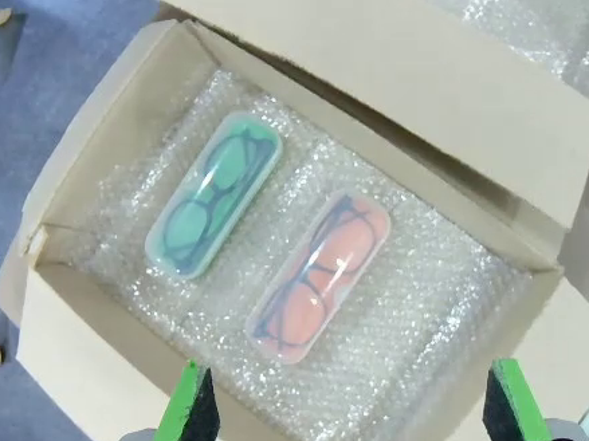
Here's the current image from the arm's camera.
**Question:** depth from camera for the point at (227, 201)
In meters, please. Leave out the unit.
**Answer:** 0.425

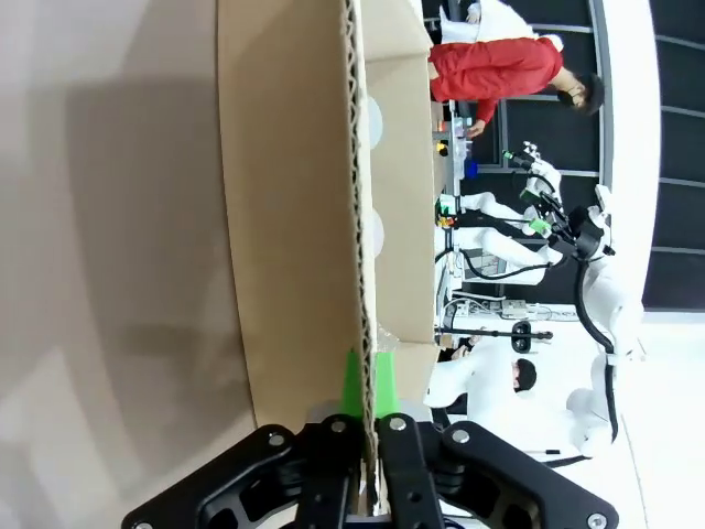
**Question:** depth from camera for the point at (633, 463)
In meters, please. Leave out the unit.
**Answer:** 2.663

